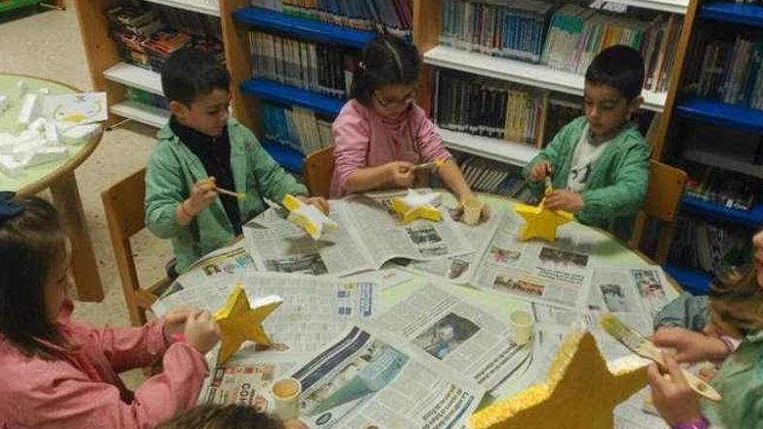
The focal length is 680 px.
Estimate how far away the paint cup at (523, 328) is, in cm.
147.1
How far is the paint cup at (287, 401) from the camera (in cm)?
126.5
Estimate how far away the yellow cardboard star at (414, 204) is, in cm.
192.4
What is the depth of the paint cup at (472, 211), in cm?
191.2
